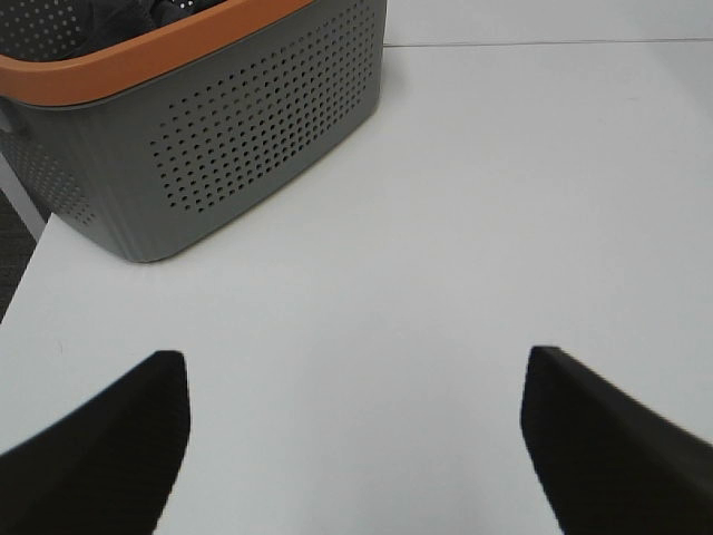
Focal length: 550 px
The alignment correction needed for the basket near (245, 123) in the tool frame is 8.2 cm left and 0.6 cm up.
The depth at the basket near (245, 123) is 43.9 cm.
